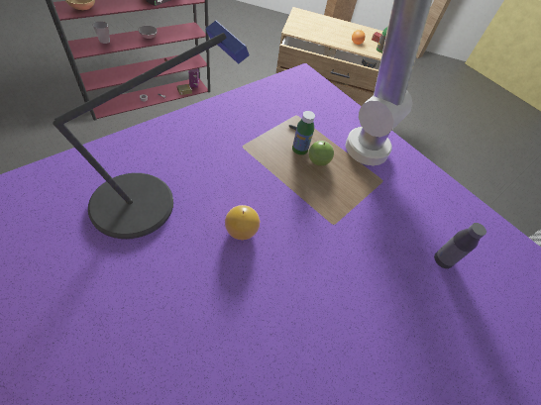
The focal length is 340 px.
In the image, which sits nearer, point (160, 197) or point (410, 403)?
point (410, 403)

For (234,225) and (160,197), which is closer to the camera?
(234,225)

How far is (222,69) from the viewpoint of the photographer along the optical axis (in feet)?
8.78

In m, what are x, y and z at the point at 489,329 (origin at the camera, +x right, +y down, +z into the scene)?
(0.452, 0.261, 0.678)

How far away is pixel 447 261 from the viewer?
0.73 m

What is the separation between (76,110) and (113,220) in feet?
0.84

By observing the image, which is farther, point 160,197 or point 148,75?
point 160,197

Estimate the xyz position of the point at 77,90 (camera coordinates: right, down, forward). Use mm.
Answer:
(-1265, -736, 2338)

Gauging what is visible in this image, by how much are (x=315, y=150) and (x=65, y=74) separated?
2287 millimetres

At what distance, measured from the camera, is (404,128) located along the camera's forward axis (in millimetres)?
2536

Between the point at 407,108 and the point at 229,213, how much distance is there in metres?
0.50

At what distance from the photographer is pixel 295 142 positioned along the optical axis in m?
0.89

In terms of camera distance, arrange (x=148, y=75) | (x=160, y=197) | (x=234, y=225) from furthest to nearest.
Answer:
(x=160, y=197) → (x=234, y=225) → (x=148, y=75)

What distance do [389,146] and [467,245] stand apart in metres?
0.35

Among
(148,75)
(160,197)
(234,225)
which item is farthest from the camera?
(160,197)

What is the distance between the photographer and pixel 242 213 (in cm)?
69.6

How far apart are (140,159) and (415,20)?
2.188ft

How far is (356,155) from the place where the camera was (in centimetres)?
90.7

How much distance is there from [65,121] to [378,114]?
628 mm

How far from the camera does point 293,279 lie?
69.6 cm

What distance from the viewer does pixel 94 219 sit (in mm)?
707

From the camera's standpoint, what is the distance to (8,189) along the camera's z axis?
29.36 inches

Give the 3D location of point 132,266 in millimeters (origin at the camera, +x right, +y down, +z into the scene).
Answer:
(-266, 125, 675)
